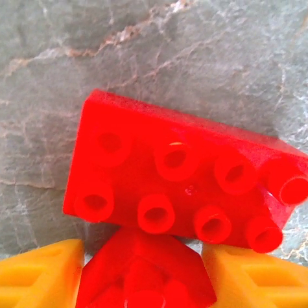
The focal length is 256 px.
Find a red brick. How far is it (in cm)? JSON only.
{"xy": [142, 275], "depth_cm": 6.6}
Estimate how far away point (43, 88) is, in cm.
7.4
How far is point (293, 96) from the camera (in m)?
0.079
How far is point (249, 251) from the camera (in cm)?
7.8
